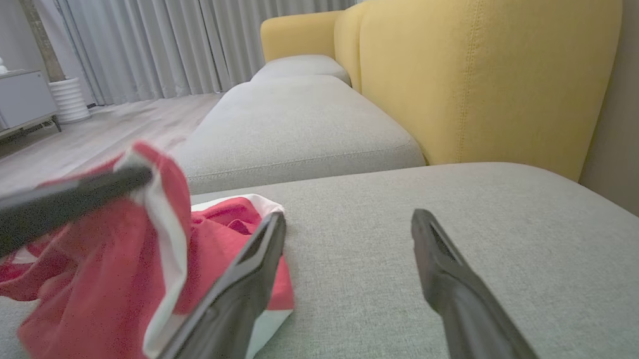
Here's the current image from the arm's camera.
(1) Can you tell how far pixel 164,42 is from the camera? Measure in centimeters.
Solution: 340.5
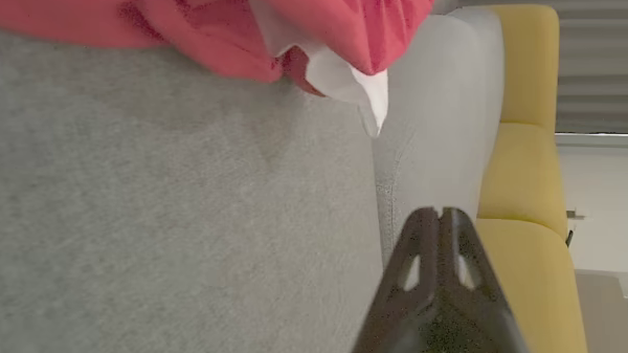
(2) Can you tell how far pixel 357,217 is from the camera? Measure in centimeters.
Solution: 33.9
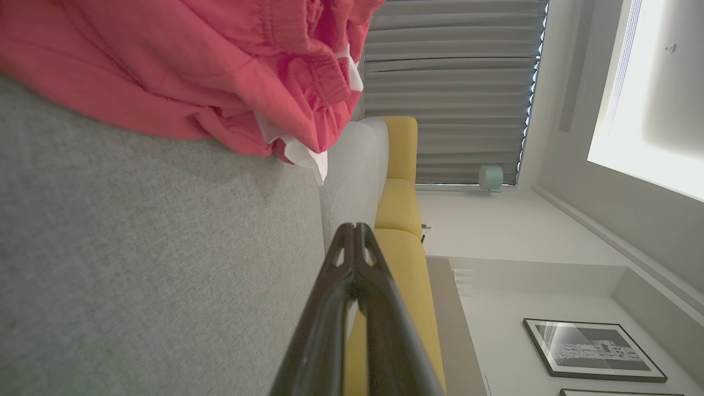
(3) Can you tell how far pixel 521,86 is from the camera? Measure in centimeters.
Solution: 317.2
